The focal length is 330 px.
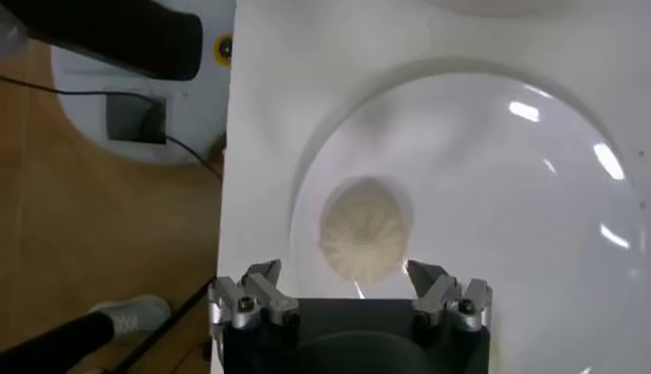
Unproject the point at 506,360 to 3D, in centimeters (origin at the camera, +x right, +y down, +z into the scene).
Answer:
(17.0, 16.5, 31.7)

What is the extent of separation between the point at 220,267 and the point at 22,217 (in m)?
1.243

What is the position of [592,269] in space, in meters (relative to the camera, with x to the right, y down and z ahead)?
(0.247, 0.076, 0.310)

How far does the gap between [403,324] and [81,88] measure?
1023mm

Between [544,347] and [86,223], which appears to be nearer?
[544,347]

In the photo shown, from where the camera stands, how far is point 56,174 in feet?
3.682

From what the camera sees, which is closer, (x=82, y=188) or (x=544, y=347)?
(x=544, y=347)

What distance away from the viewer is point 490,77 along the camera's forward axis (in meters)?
0.291

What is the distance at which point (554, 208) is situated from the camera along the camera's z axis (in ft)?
1.016

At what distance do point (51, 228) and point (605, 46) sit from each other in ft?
4.892

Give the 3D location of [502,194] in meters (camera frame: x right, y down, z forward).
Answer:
(0.164, 0.006, 0.313)

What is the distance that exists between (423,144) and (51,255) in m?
1.362

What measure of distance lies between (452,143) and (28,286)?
1.481 metres

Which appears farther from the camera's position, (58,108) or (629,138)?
(58,108)

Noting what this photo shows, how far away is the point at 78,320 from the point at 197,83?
2.502ft

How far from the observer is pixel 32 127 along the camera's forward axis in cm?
112.1

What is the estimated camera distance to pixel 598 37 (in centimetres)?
30.7

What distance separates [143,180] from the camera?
1.095 metres

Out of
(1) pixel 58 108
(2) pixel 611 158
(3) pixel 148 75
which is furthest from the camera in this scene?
(1) pixel 58 108

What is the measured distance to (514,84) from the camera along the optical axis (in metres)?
0.291

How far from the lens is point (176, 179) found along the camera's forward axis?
1086 millimetres

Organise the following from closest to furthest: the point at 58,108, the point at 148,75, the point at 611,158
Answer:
the point at 611,158 < the point at 148,75 < the point at 58,108

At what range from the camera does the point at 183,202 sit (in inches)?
42.83
